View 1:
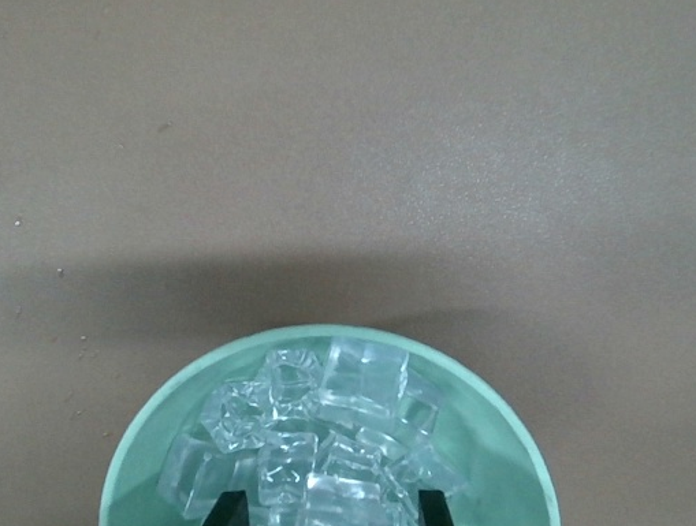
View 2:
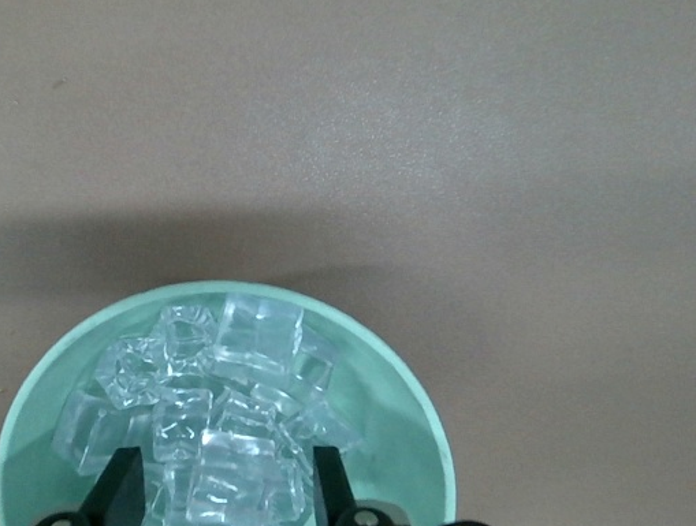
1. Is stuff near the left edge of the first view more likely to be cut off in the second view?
yes
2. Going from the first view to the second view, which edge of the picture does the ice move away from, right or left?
right
